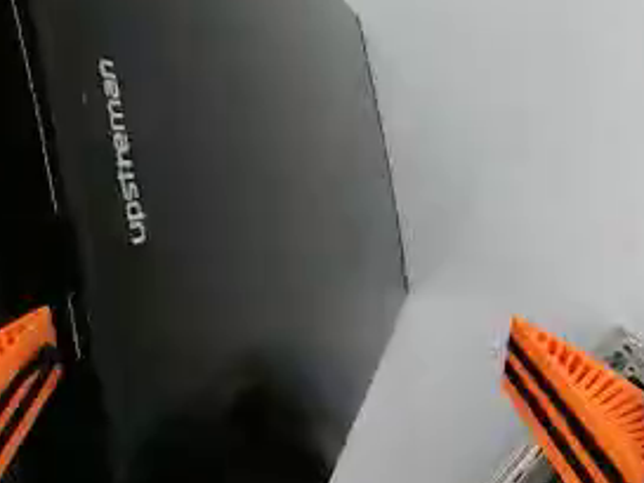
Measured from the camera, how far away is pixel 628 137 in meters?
0.824

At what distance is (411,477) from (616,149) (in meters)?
0.606

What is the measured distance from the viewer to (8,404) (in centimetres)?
14.6

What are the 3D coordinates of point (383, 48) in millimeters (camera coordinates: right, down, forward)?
(98, -310, 891)

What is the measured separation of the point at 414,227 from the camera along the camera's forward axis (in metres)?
0.918

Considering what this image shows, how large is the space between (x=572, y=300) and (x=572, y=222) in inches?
4.58

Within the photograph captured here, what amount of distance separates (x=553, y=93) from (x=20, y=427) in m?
0.852

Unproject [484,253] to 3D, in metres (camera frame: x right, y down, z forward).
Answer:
(0.251, 0.017, 0.895)

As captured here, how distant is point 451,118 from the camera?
0.881 meters

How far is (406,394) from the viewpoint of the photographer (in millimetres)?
953

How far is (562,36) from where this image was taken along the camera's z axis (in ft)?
2.715

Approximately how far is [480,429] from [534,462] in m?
0.098

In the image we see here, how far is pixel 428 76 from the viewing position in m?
0.882

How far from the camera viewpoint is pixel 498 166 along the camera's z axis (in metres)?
0.873

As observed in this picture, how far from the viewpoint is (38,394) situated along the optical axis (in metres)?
0.164

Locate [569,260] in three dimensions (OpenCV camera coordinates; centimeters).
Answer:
(36.7, 2.6, 86.6)
